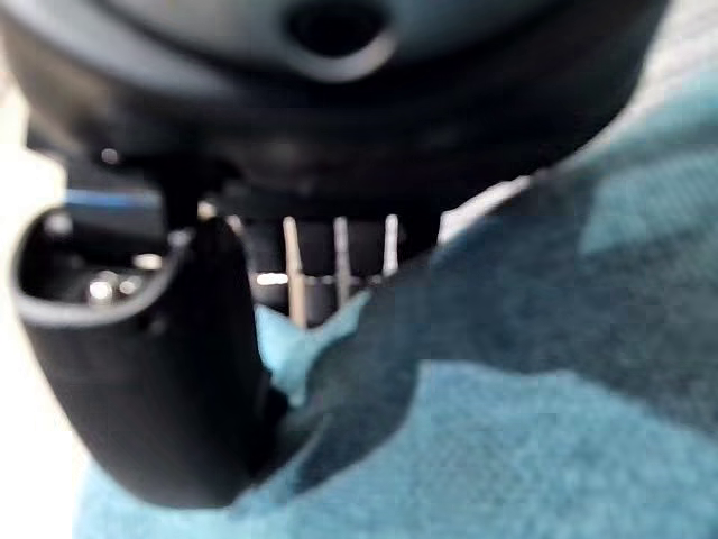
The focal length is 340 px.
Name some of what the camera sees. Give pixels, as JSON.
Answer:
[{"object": "cloth", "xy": [506, 427]}]

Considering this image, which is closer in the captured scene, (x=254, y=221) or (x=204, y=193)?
(x=204, y=193)

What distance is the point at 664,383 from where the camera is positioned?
6.9 centimetres

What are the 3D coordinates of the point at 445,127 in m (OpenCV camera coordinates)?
(0.014, -0.024, 0.052)

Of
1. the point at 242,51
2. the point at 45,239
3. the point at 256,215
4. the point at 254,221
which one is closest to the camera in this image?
the point at 242,51

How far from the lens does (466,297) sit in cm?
10.1

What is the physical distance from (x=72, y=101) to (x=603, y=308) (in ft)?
0.365

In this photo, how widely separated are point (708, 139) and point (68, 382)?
0.166 m

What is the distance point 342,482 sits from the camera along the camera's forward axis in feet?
0.289

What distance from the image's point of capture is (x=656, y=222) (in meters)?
0.088

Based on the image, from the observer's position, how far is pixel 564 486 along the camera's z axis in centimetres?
6.7

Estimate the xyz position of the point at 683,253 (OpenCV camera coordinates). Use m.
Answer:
(0.079, -0.007, 0.082)

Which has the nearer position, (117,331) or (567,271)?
(117,331)

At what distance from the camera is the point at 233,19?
0.040 m

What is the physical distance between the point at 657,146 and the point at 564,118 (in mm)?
70

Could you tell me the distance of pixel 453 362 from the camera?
92mm

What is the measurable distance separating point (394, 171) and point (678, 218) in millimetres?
79

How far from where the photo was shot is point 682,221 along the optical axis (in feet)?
0.280
